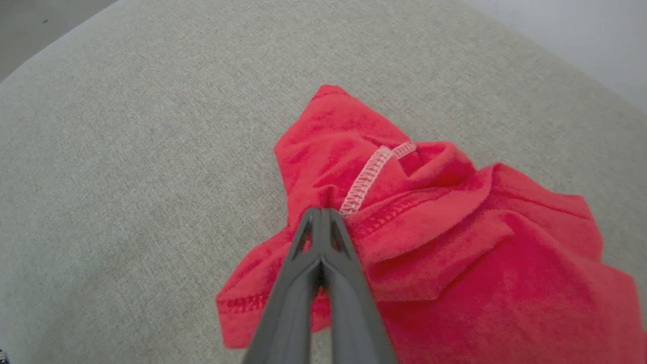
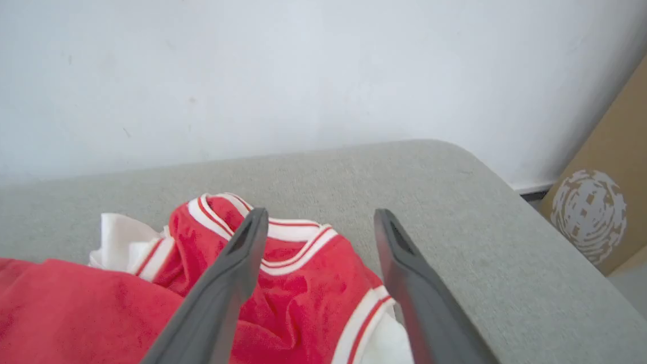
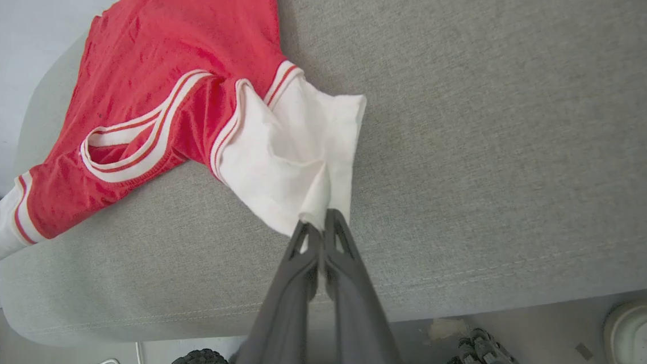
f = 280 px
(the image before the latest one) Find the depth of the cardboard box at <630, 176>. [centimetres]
The depth is 56.5 cm.
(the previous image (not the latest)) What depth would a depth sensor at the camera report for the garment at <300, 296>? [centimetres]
Roughly 20.2 cm.
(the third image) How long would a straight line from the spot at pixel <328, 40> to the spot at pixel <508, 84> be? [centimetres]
It's about 11.3 cm.
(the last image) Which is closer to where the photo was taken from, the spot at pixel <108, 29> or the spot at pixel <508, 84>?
The spot at pixel <508, 84> is the nearer one.
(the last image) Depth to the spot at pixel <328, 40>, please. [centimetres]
I'd say 19.0 cm.
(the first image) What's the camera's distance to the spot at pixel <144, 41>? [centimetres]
Somewhere near 25.5 cm.
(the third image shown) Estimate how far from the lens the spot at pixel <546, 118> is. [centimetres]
Approximately 13.5 cm.
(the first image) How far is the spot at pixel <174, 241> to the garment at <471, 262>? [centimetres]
Somewhere around 16.2 cm.
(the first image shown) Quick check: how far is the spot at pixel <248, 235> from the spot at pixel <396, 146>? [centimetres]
9.8 cm
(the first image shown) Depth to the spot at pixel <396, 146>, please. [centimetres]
Looks like 14.5 cm.
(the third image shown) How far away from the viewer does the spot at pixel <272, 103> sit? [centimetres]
16.1 cm or so.
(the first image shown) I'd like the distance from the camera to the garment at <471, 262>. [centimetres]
12.1 cm from the camera.
